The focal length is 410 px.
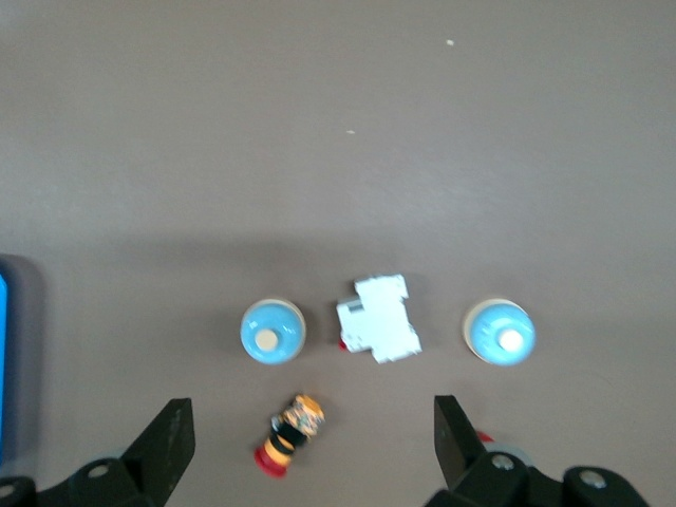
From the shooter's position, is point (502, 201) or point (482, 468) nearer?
point (482, 468)

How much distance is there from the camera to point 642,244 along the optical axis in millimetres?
399

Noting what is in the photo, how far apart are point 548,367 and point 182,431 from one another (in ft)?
1.26

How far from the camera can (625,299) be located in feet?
1.33

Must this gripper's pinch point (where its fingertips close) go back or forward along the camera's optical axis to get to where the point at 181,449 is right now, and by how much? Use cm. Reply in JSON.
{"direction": "back", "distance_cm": 2.6}

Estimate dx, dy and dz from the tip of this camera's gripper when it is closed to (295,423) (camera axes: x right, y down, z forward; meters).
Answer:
(-0.034, 0.104, 0.235)

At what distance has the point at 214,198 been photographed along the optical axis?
16.11 inches

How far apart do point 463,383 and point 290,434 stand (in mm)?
180

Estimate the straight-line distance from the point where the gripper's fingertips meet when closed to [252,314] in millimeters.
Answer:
240

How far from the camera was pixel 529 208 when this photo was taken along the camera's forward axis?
40.1cm

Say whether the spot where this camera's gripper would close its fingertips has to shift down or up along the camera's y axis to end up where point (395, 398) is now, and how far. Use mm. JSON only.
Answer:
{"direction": "down", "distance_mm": 88}

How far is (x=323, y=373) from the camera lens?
0.42 metres

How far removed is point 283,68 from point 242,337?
26.5cm

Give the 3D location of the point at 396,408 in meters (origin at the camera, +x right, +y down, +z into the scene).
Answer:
(0.058, 0.158, 0.421)

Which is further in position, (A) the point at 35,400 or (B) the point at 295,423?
(A) the point at 35,400

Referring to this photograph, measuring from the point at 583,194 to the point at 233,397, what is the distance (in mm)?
407

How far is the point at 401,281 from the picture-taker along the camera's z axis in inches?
14.83

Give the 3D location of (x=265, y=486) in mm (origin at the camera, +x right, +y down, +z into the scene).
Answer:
(-80, 246, 432)

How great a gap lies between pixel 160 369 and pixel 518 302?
374mm

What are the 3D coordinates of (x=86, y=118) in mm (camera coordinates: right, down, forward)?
(-256, -137, 407)

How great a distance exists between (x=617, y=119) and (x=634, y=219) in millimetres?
98

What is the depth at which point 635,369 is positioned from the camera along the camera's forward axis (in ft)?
1.34

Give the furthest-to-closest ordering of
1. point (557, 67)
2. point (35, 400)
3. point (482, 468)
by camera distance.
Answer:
1. point (35, 400)
2. point (557, 67)
3. point (482, 468)

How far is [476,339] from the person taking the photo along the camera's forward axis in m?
0.39

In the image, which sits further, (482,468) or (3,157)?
(3,157)

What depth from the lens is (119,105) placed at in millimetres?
405

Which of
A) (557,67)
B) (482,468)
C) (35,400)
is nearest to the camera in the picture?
(482,468)
